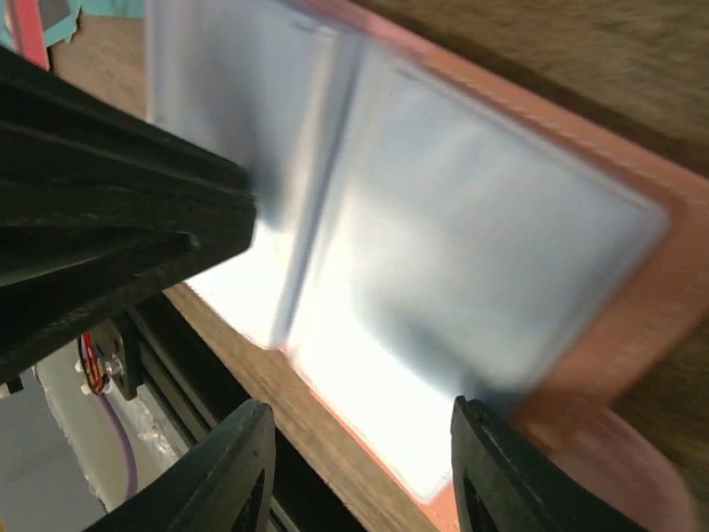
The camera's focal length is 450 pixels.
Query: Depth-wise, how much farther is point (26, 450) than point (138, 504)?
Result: roughly 307.4 cm
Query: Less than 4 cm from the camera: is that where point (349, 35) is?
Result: no
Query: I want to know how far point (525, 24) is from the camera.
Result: roughly 7.1 cm
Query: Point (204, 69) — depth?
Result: roughly 12.2 cm
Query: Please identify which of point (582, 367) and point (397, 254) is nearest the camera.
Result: point (582, 367)
